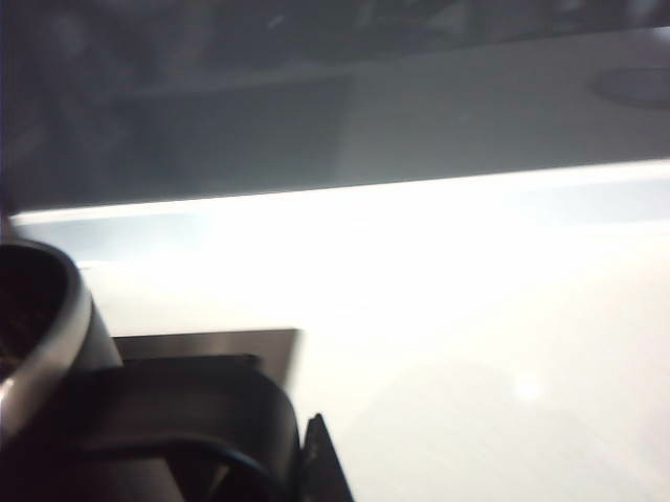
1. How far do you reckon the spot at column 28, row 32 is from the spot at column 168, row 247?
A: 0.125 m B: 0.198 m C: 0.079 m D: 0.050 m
B
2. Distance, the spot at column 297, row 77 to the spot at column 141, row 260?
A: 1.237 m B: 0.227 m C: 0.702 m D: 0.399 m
B
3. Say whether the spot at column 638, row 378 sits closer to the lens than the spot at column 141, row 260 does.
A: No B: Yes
B
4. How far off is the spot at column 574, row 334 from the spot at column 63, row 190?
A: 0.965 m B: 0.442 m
B
